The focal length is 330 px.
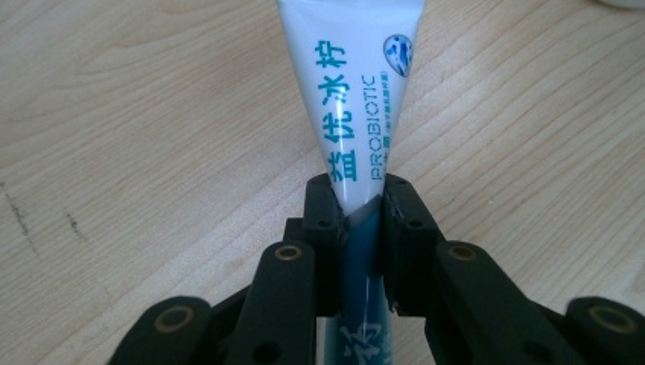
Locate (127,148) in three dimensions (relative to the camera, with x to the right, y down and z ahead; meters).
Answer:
(-0.092, -0.016, 0.156)

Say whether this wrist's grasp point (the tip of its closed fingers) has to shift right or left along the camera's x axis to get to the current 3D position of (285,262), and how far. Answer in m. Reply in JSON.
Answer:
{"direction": "left", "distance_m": 0.018}

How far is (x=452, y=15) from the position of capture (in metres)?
0.157

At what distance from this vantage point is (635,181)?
0.143 meters

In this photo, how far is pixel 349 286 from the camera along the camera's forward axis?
0.297 feet

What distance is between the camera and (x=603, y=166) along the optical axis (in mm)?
144

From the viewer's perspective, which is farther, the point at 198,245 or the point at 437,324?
the point at 198,245

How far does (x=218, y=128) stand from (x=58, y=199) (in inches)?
3.26

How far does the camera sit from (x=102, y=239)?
151mm

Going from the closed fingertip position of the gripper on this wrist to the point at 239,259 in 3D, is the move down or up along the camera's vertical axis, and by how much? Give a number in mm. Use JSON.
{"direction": "down", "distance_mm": 28}

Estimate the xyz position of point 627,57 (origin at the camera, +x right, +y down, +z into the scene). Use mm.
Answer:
(141, -57, 150)

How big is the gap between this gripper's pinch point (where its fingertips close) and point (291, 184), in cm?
4.5

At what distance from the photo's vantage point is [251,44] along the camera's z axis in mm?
160

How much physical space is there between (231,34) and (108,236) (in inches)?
4.42

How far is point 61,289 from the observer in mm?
148

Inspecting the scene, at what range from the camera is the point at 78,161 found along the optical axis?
0.156 metres

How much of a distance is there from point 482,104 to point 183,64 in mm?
144

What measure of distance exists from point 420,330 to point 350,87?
0.106 m

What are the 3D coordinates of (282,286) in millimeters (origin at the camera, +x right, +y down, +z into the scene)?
(-7, 20, 62)

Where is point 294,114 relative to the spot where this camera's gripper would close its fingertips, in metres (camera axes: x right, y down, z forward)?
(-0.023, -0.038, 0.042)

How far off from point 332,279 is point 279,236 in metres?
0.071

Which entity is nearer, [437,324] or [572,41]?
[437,324]

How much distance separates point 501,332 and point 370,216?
0.146 ft

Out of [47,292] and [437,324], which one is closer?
[437,324]

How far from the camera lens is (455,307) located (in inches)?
2.41
